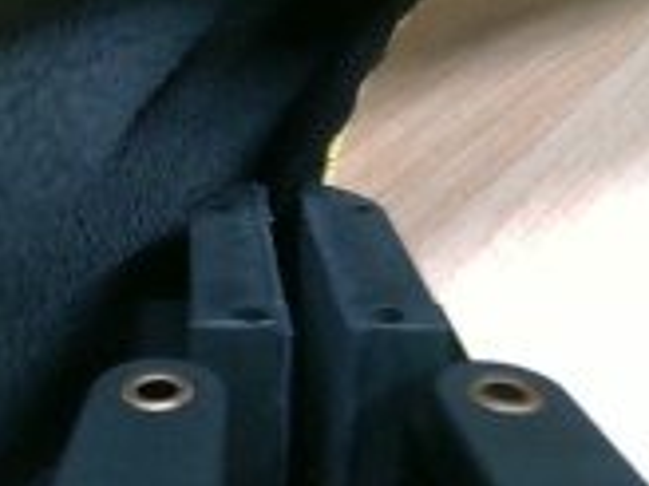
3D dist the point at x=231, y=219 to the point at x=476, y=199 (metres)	0.053
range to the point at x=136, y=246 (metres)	0.098
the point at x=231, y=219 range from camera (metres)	0.097
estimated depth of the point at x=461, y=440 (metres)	0.067
